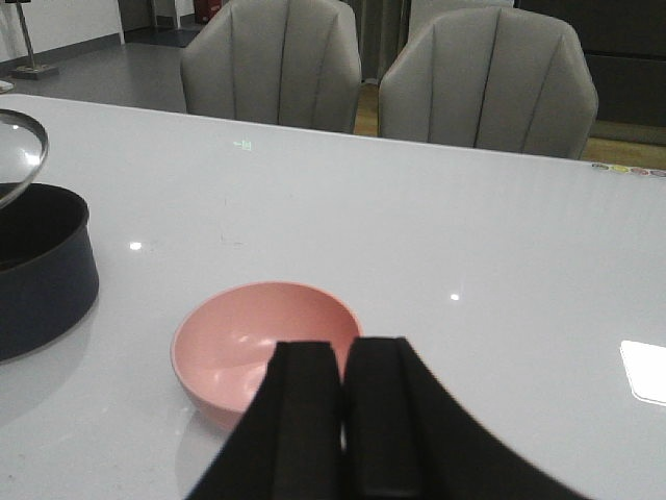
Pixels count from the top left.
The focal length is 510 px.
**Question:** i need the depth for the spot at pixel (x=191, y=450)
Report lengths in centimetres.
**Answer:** 35.3

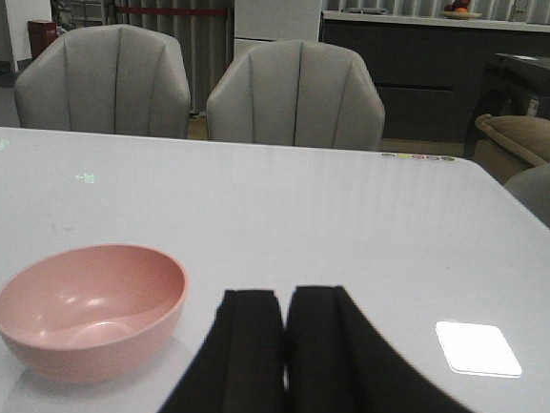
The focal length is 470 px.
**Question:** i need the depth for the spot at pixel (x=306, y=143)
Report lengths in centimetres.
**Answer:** 127.8

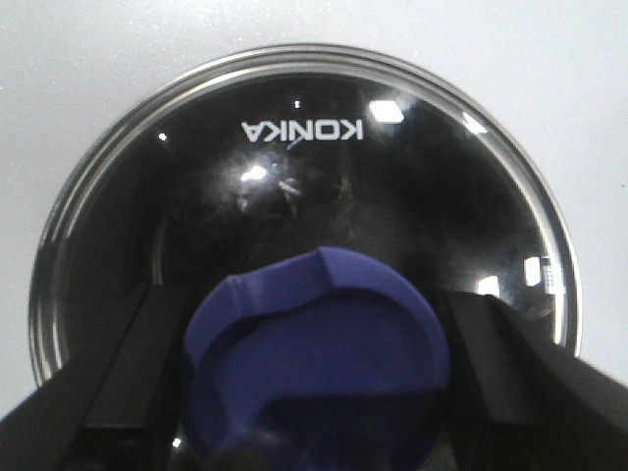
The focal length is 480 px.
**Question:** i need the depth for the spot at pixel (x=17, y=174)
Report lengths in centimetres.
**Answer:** 23.8

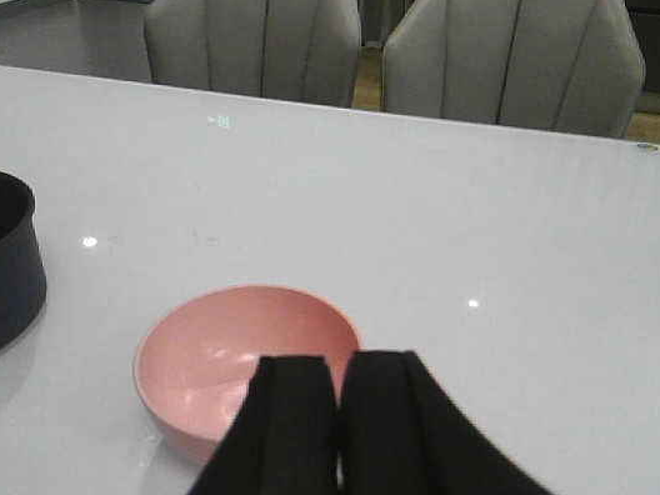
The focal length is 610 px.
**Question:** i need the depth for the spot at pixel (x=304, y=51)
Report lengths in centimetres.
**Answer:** 126.3

